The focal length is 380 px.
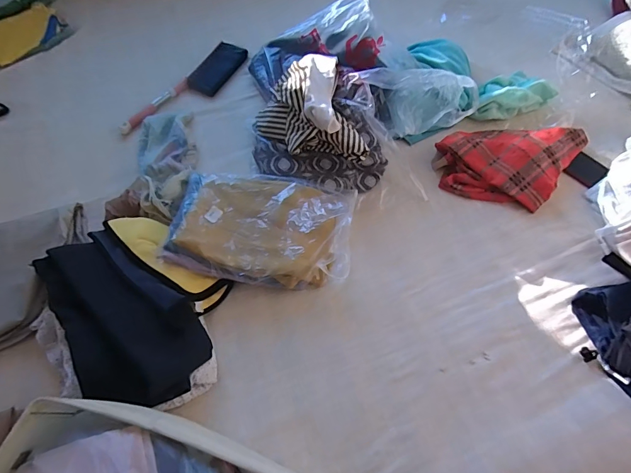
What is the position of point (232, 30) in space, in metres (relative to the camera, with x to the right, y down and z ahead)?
(-0.255, -0.635, 1.167)

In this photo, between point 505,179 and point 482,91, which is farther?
point 482,91

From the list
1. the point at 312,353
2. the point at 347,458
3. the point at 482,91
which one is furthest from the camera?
the point at 482,91

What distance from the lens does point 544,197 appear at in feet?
2.82

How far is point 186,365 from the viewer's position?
25.68 inches

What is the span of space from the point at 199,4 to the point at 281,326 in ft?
3.63

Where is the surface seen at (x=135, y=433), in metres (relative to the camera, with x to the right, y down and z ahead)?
(-0.219, 0.239, 0.475)

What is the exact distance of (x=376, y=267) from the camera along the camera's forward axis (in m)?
0.79

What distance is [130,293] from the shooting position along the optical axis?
67.6 centimetres

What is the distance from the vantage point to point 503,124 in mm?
992

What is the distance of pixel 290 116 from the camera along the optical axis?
2.788ft

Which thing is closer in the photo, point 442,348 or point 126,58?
point 442,348

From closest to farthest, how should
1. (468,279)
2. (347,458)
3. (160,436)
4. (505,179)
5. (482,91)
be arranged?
1. (160,436)
2. (347,458)
3. (468,279)
4. (505,179)
5. (482,91)

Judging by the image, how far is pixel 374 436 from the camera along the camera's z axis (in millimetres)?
642

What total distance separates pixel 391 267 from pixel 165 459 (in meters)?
0.51

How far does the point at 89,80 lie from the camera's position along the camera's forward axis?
1.03 m

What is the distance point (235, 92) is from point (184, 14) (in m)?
0.43

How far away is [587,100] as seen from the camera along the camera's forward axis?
3.276ft

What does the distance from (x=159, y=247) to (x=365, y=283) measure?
411 millimetres

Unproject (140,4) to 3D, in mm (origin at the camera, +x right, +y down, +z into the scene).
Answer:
(-576, -765, 1244)

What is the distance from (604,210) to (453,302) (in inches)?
16.58

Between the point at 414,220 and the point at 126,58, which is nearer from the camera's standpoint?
the point at 414,220

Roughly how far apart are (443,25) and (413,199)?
58.5 centimetres
